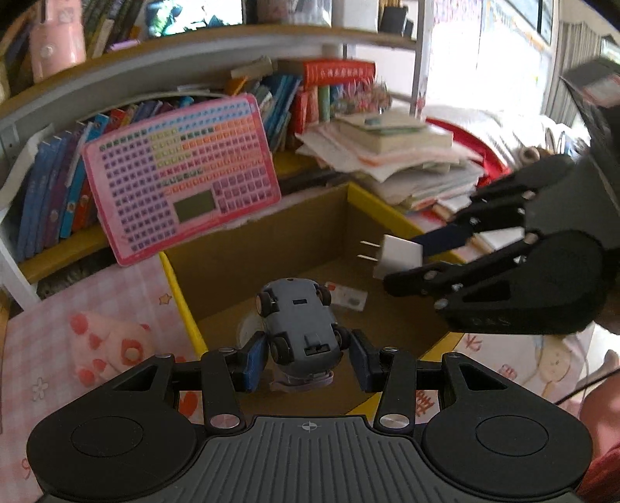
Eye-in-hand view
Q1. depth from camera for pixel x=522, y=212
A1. 13.8 centimetres.

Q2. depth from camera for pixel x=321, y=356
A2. 13.8 centimetres.

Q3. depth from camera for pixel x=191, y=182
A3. 43.3 centimetres.

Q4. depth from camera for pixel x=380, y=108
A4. 61.3 centimetres.

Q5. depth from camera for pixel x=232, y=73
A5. 48.7 centimetres.

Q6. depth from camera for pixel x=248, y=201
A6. 49.6 centimetres.

